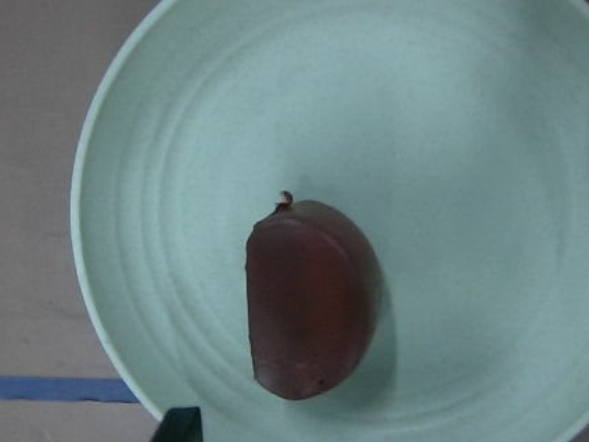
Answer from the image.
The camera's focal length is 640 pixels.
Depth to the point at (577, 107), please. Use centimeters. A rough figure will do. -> 21 cm
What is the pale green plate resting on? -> A brownish-grey surface.
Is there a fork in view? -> No, there is no fork in view.
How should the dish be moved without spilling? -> Grip it by the rim and keep it level so that nothing slides off.
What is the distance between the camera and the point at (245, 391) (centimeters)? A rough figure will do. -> 25 cm
